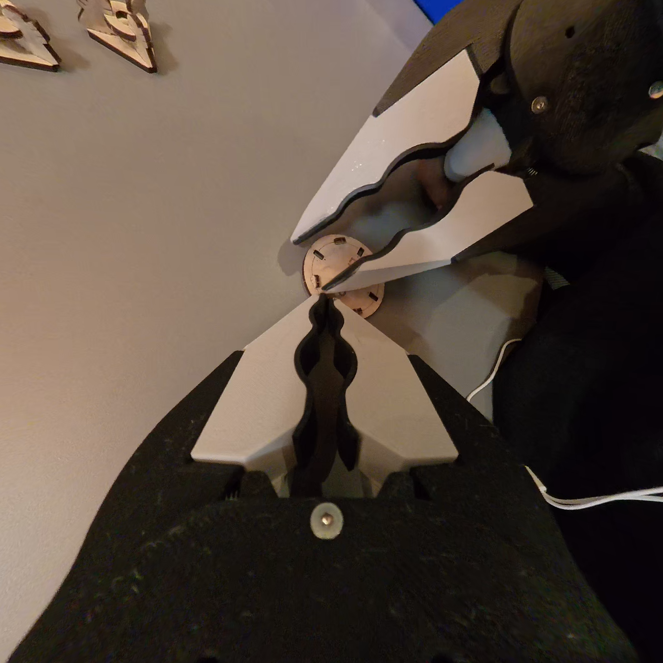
the spot at pixel (63, 7) depth value:
12.9cm
the spot at pixel (251, 608) depth value:
4.1cm
the spot at pixel (377, 454) depth value:
6.8cm
the spot at pixel (276, 350) depth value:
9.7cm
